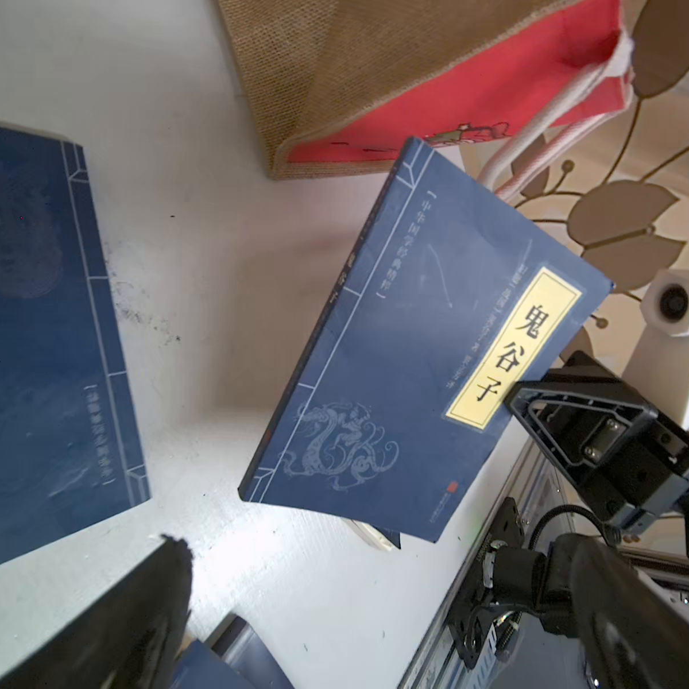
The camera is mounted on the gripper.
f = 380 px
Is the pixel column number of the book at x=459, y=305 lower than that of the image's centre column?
no
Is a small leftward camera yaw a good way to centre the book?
no
